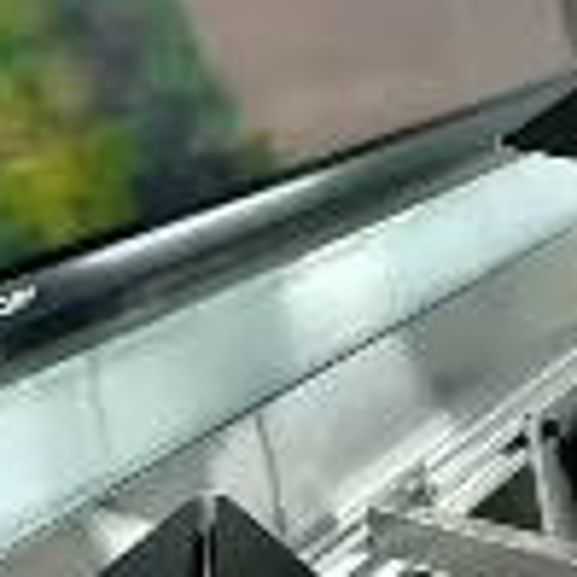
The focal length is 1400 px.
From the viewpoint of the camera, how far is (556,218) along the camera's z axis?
2.151 ft

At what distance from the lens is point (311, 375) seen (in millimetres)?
484

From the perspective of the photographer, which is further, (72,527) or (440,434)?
(440,434)

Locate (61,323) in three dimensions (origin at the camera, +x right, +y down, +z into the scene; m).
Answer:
(-0.065, 0.010, 0.395)

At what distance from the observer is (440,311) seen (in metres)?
0.561

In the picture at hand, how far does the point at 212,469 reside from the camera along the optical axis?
0.437 meters

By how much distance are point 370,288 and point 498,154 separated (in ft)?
0.429

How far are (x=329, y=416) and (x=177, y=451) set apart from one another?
8.2 centimetres

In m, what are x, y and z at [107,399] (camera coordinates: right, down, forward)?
(-0.052, 0.032, 0.401)

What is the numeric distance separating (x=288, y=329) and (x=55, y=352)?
10.9 cm

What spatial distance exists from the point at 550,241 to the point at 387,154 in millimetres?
135

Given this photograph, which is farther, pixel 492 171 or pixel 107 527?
pixel 492 171

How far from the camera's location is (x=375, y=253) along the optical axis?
525 mm

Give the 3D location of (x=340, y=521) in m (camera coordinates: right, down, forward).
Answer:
(0.018, 0.081, 0.482)

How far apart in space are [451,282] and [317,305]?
9.8 centimetres

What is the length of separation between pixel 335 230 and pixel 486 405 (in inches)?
4.44

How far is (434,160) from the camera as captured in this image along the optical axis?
22.56 inches

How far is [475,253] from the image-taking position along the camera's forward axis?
1.930 feet

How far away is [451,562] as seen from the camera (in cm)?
44.7

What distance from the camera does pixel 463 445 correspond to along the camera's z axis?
547mm

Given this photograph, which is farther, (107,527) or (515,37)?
(515,37)
